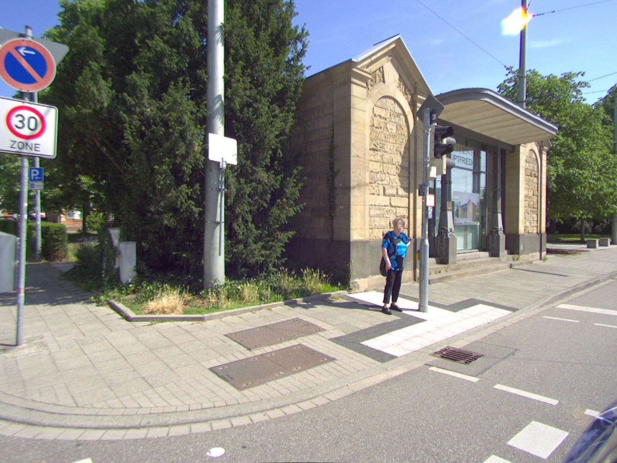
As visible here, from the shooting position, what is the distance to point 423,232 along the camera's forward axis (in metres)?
10.6

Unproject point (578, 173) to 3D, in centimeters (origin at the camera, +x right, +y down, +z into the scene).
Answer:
(1263, -261, 1818)

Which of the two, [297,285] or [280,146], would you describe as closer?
[297,285]

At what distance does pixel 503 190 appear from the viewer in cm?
1399

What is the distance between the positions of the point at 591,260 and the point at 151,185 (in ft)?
53.5

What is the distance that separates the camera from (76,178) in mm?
7428

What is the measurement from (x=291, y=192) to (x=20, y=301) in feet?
16.9

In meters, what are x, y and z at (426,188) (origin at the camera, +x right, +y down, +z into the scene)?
(3.24, -1.14, 10.58)

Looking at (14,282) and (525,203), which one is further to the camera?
(525,203)

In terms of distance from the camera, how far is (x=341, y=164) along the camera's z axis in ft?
24.5

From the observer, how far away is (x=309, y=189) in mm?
7670

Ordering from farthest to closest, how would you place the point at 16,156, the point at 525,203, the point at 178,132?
the point at 525,203, the point at 16,156, the point at 178,132

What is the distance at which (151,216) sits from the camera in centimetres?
638

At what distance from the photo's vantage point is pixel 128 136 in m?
5.69

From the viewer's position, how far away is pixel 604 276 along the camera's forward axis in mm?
11145

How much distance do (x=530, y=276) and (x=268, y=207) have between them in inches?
296

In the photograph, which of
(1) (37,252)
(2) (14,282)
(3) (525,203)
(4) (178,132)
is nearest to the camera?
(4) (178,132)

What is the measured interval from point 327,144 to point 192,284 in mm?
3493

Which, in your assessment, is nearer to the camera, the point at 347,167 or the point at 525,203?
the point at 347,167

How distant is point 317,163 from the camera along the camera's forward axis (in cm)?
756

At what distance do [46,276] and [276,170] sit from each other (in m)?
5.12

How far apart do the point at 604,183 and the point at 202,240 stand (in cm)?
1845

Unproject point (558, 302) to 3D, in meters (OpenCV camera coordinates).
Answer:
(4.92, 1.35, 7.67)
